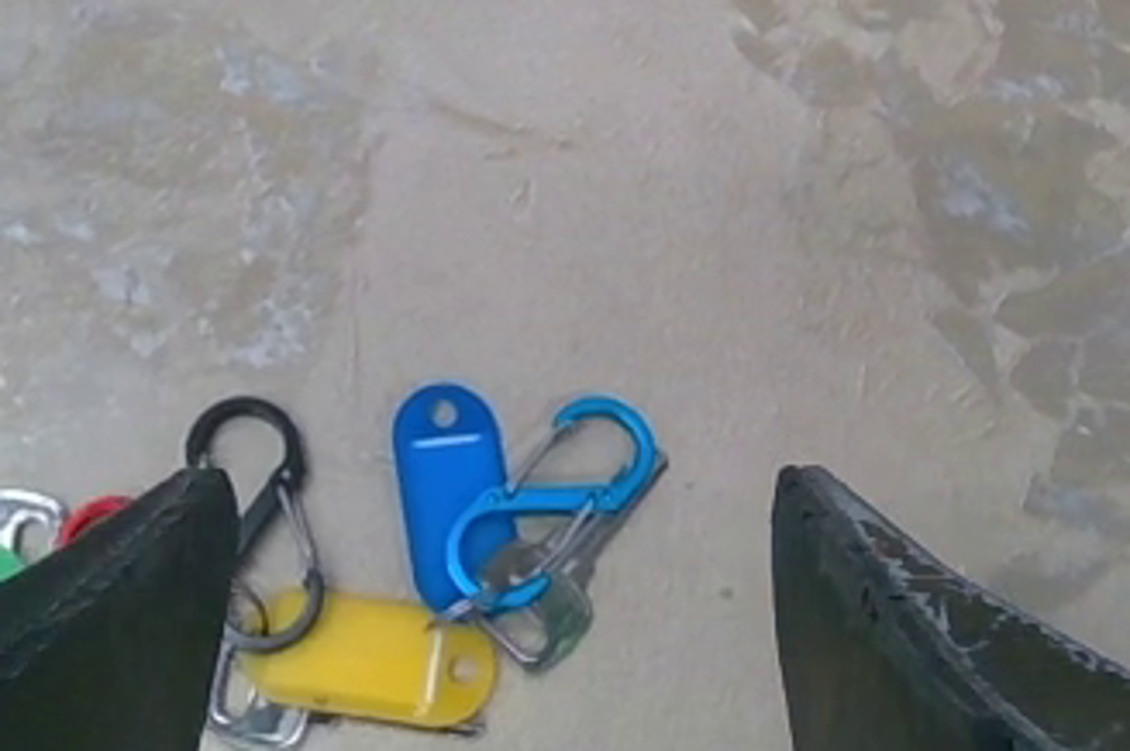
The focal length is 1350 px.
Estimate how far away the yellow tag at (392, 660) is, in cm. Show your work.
Real size ≈ 3.9 cm
Opposite edges: (292, 647), (494, 675)
Size in the image = √((494 − 292)² + (675 − 647)²) = 204 px
Distance = focal length × real size / size in the image = 1350 × 3.9 / 204 = 25.8 cm
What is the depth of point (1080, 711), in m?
0.081
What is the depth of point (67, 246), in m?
0.280
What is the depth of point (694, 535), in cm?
27.6
